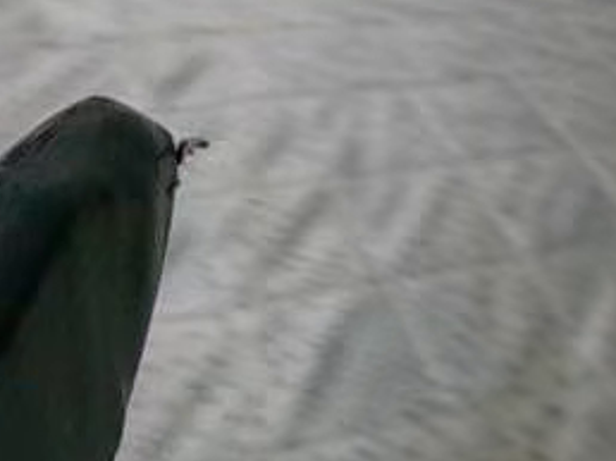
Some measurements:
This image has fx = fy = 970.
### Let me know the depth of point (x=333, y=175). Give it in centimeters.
67.6 centimeters

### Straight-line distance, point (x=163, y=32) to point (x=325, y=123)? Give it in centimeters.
17.2 centimeters

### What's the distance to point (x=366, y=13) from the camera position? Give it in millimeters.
837 millimeters

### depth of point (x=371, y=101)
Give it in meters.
0.742 meters

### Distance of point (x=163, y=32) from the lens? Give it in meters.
0.794 meters

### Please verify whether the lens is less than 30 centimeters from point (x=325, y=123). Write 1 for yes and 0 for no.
0

